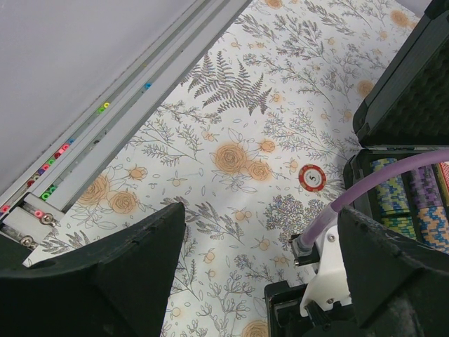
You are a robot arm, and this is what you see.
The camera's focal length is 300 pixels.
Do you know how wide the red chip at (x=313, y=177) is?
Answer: I'd say 3.9 cm.
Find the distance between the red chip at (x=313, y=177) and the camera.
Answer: Looks like 42.4 cm.
